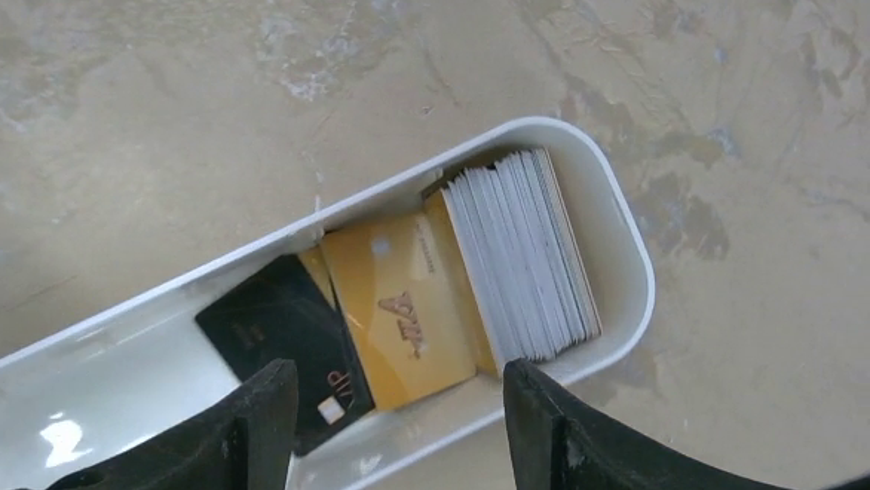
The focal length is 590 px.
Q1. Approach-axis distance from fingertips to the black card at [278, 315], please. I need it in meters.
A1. Approx. 0.091 meters

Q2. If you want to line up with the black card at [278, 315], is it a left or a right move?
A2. Left

